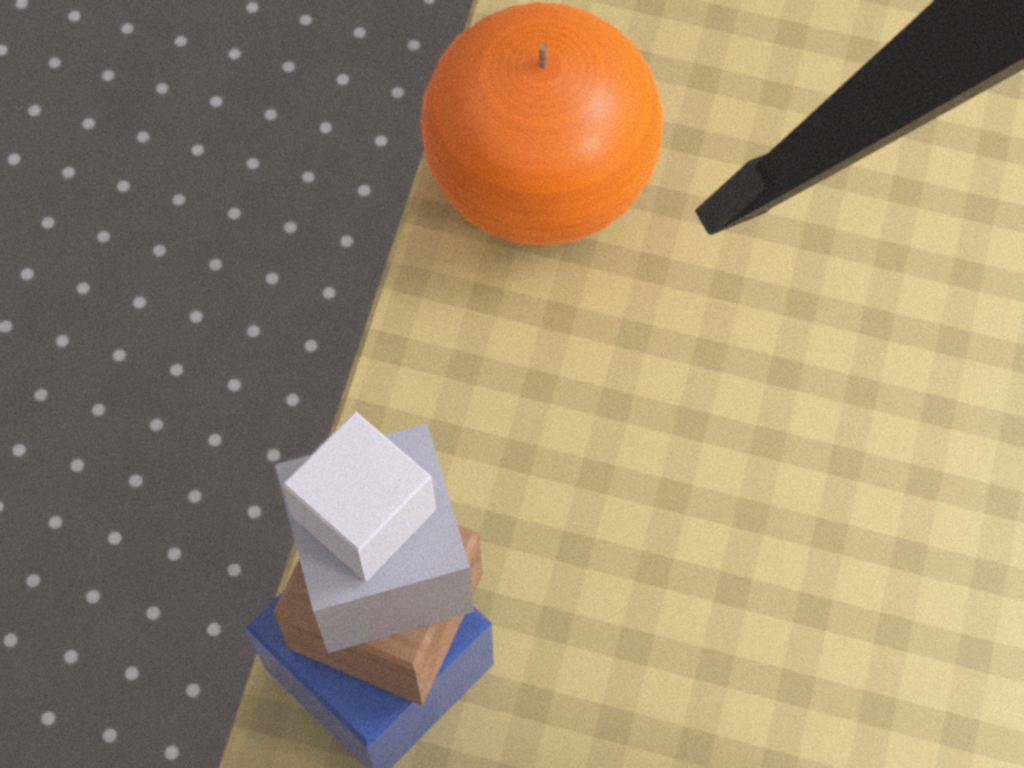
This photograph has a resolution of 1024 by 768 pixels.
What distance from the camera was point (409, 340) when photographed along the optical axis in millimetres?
629

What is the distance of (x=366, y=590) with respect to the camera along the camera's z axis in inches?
18.29

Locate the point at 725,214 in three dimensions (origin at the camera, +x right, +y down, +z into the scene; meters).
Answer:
(0.041, -0.033, 0.376)

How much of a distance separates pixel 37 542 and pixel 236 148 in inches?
14.08

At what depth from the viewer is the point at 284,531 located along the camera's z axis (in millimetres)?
1457

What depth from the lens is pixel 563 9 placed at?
23.74 inches

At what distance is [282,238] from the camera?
1.550 m

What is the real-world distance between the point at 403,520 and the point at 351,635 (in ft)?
0.161

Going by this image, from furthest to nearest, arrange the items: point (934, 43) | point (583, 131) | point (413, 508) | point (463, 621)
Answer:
point (583, 131), point (463, 621), point (413, 508), point (934, 43)

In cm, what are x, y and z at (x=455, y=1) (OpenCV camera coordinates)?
(-4.7, -31.9, 163.4)

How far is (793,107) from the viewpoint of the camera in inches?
26.03

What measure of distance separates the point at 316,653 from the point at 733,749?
0.133 metres

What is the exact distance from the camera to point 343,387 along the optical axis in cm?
150.1

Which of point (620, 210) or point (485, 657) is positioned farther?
point (620, 210)

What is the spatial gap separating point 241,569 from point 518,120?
2.992ft

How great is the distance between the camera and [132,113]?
159.4 centimetres

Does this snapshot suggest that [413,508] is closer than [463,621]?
Yes

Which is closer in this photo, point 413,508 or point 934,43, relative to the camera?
point 934,43

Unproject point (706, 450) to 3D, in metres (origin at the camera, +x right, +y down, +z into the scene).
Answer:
(0.061, 0.021, 0.614)

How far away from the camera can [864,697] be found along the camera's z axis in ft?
1.915

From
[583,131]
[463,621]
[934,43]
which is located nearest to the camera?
[934,43]

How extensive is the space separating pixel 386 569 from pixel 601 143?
0.177 m

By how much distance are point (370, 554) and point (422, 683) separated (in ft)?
0.250
